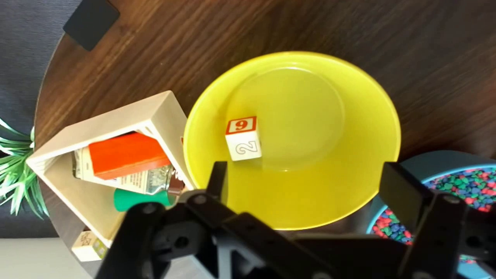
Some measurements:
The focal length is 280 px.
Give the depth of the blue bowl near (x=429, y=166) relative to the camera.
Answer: 26.8 cm
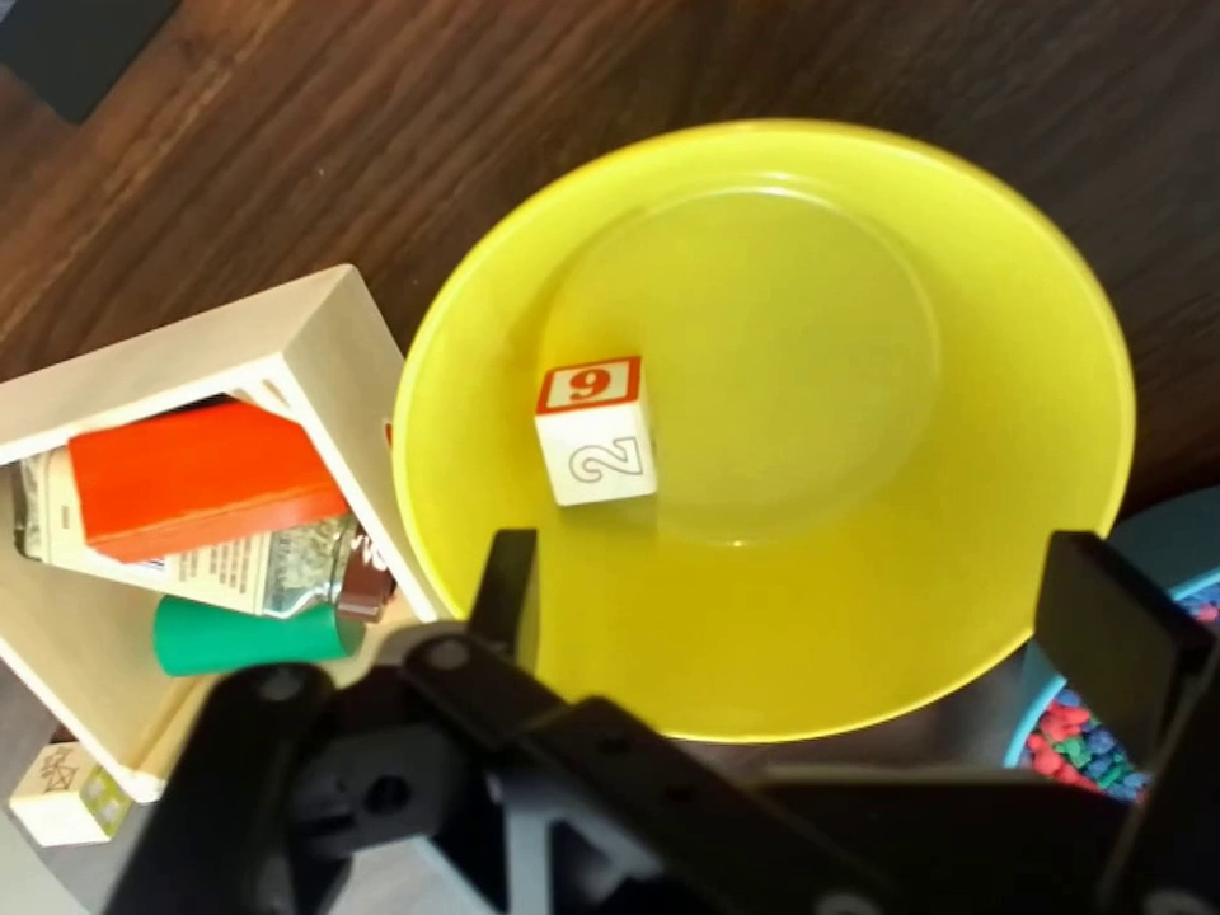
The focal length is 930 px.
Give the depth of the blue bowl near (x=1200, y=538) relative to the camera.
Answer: 26.1 cm
